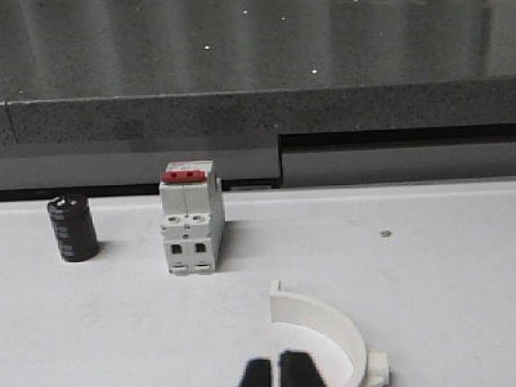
the black cylinder z distance from camera (cm) = 46.9
